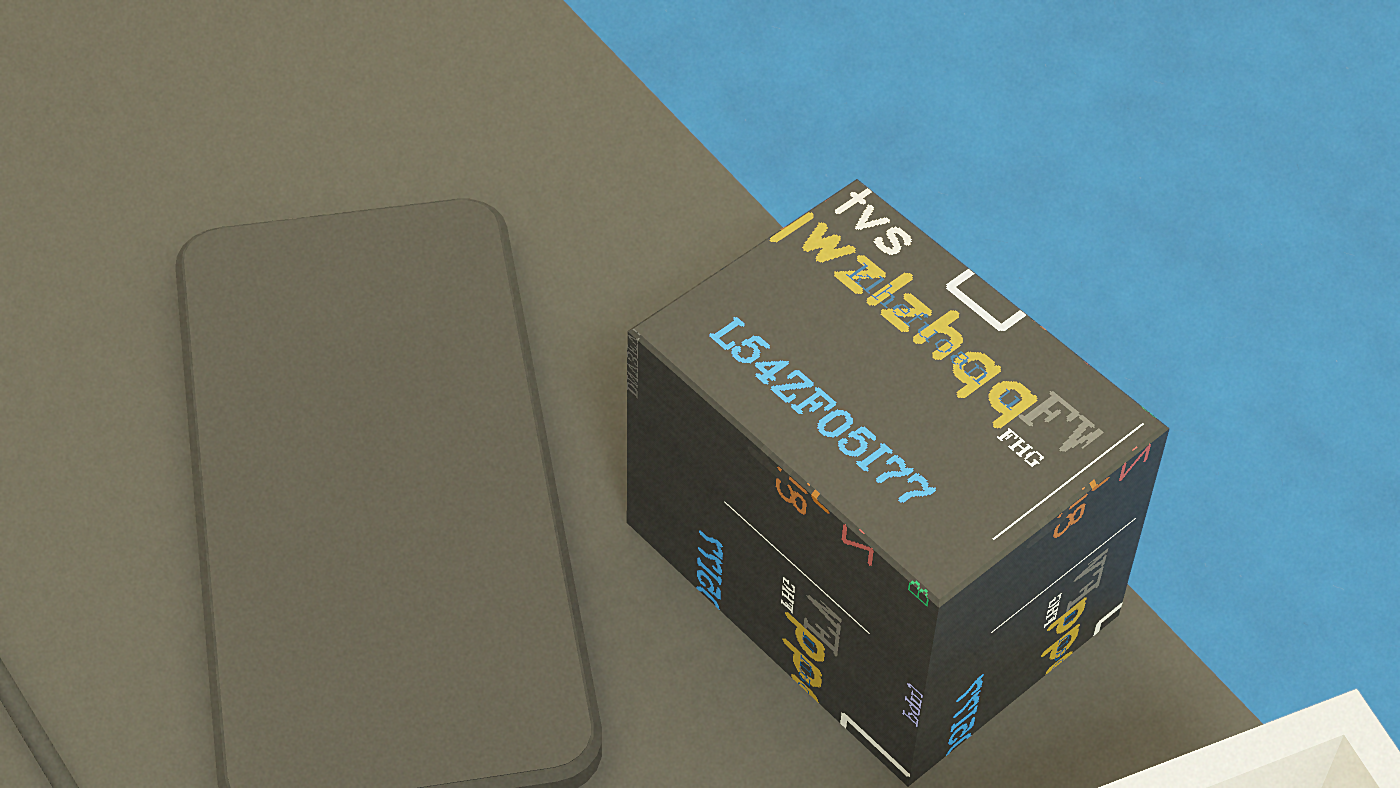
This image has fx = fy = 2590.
Relative to the camera, the box @ 885,474 sits at a depth of forty-four centimetres.
The image puts the phone @ 379,508 at a depth of fifty centimetres.
Seen from the camera, pixel 341,213 lies at a depth of fifty-four centimetres.
The estimated depth of pixel 311,380 from the camera is fifty-two centimetres.
The distance separating the box @ 885,474 and the phone @ 379,508 is roughly eleven centimetres.
Between pixel 913,620 and pixel 1246,415, the one more in the foreground is pixel 913,620.
